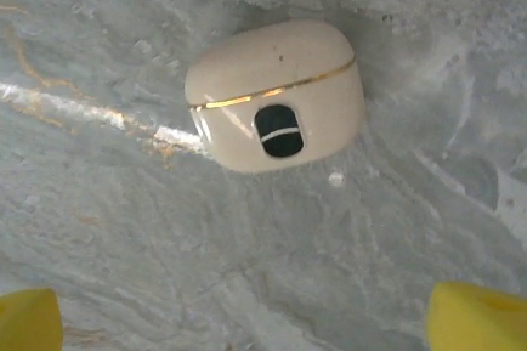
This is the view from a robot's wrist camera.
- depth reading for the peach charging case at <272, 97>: 13.9 centimeters
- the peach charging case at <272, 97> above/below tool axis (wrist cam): Up: 2.0 centimeters
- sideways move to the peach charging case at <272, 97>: Right: 0.9 centimeters
